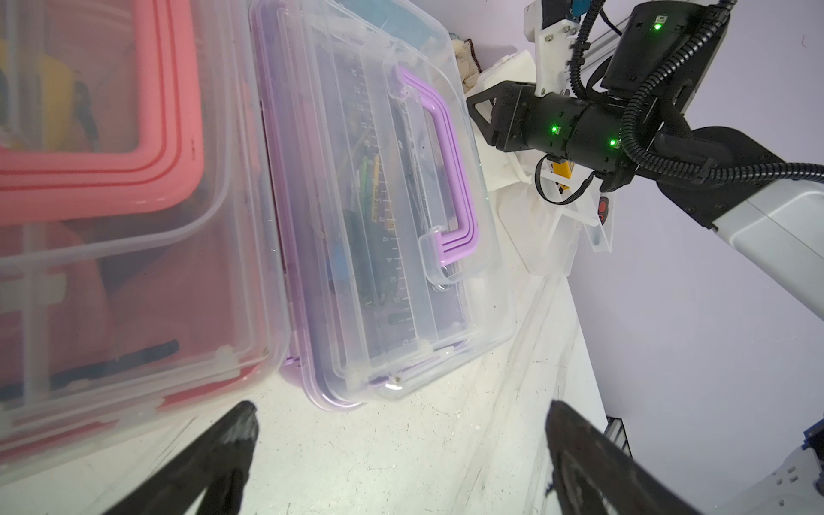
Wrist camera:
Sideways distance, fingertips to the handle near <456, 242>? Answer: right: 33 millimetres
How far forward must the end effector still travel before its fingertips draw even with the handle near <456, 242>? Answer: about 114 millimetres
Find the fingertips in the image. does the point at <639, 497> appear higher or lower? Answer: lower
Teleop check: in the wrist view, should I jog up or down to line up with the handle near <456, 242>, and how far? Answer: up: 7 millimetres
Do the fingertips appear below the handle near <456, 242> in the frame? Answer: yes
